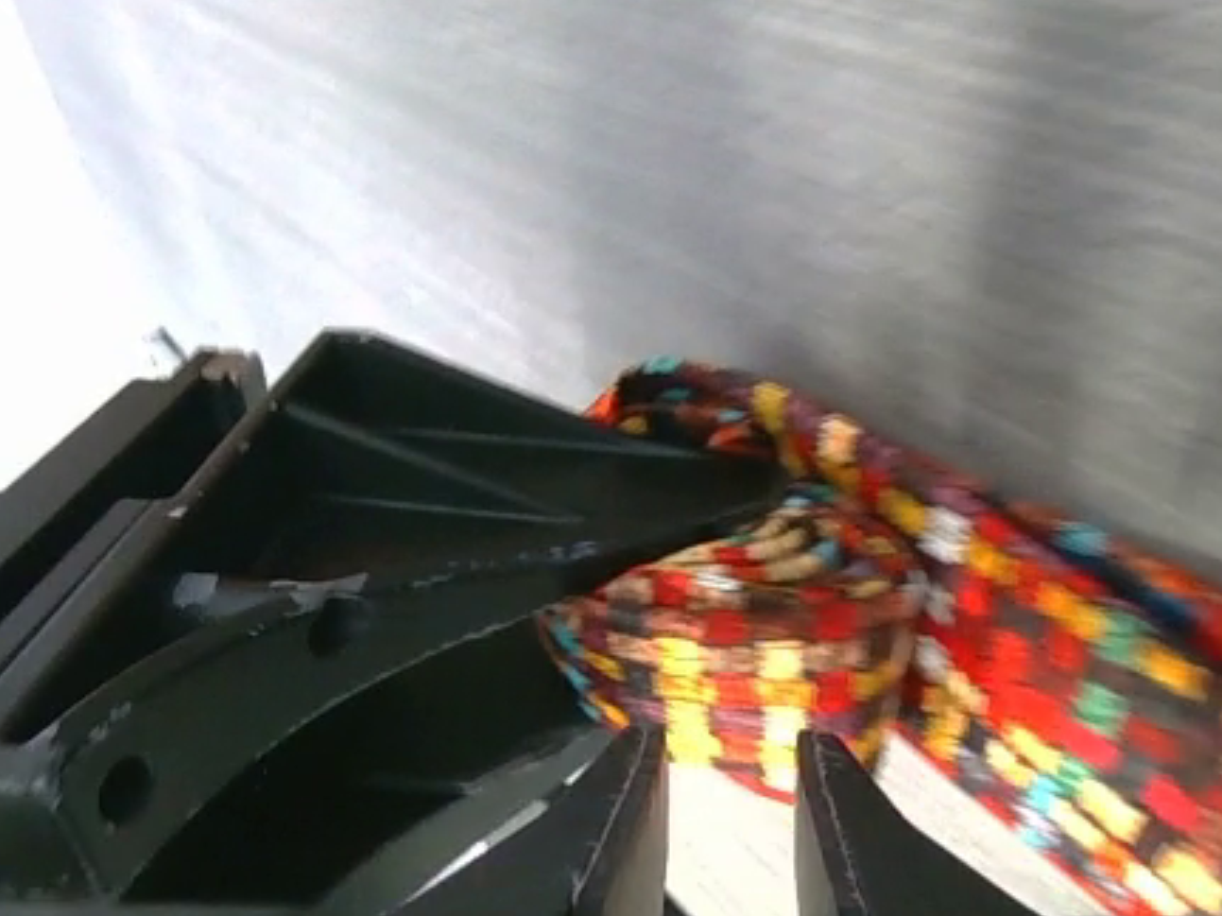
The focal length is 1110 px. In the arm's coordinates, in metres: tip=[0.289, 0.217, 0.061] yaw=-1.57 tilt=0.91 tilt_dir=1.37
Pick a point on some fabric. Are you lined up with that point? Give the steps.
Fabric: pixel (1192, 750)
Where the gripper would land if it went straight down: (856, 673)
Error right in the picture ≈ 0.041 m
Error up in the picture ≈ 0.005 m, after correcting for the viewing angle (in raw pixels, the point is below the landing spot)
Picture right, in the arm's axes = (cos(yaw), sin(yaw)) = (cos(-1.57), sin(-1.57)) = (0.001, -1.000)
Picture up, in the arm's axes = (-sin(yaw), cos(yaw)) = (1.000, 0.001)
Move = error right × picture right + error up × picture up = 0.041 × (0.001, -1.000) + 0.005 × (1.000, 0.001) = (0.005, -0.041) m
Target = tip + move = (0.289, 0.217) + (0.005, -0.041) = (0.294, 0.176) m
Length of the move = √(0.005² + (-0.041)²) = 0.041 m
Lined up (within 0.02 m)? 0.041 ≥ 0.02, so no
